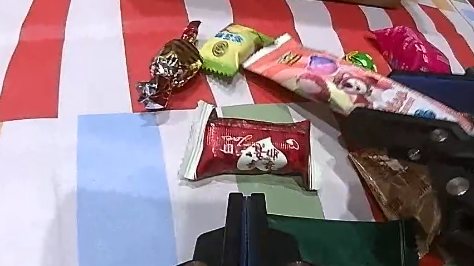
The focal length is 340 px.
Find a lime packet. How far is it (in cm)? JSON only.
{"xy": [230, 49], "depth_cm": 18.0}
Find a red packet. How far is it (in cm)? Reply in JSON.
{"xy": [249, 153], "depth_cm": 14.3}
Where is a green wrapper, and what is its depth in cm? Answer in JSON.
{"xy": [355, 252], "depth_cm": 13.4}
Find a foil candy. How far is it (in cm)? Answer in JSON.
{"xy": [174, 66], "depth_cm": 15.8}
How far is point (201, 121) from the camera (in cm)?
14.7
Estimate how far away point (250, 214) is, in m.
0.108
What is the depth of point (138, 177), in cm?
14.1
